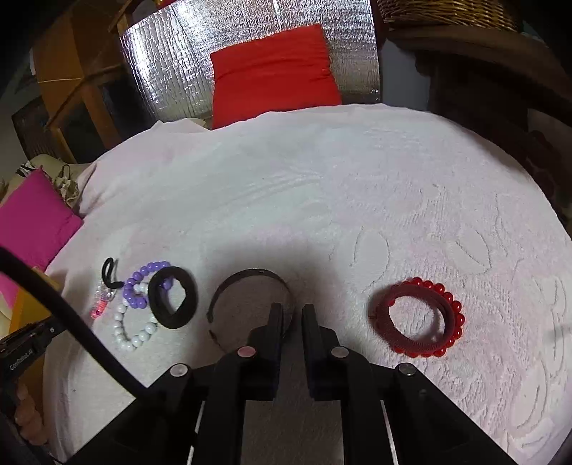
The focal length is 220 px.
1. Between point x=458, y=255 and point x=355, y=89, how much farther out is the latter, in meters? Roughly is fine.
About 0.50 meters.
2. What distance separates point x=105, y=314 from the camera, in meters? Roughly is fine.
About 0.17 meters.
3. farther from camera: point x=350, y=312 than point x=401, y=250?
No.
4. Is it the case that point x=136, y=209 is closer to the camera than point x=441, y=308?
No.
